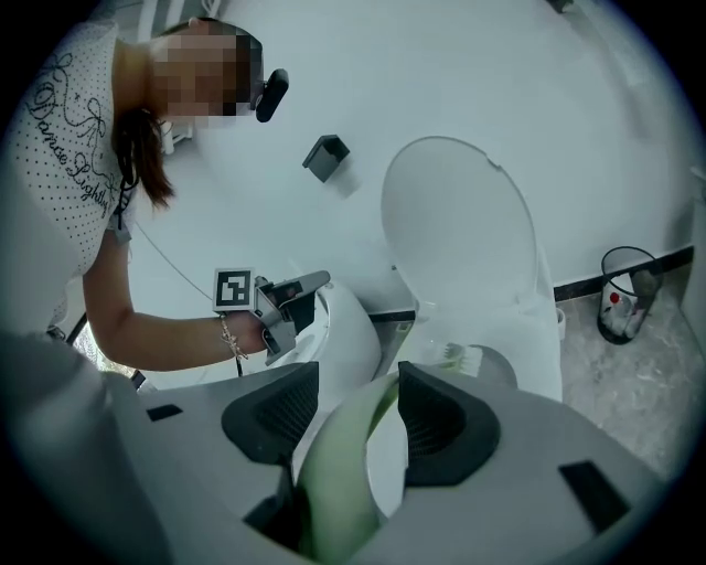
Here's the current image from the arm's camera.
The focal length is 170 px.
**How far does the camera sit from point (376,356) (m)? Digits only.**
0.942

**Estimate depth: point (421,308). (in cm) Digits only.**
47.0

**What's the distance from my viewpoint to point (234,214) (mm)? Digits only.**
1264

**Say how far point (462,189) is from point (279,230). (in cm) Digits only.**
127.7

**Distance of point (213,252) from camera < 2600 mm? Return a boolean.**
True

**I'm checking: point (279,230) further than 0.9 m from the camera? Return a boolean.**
True

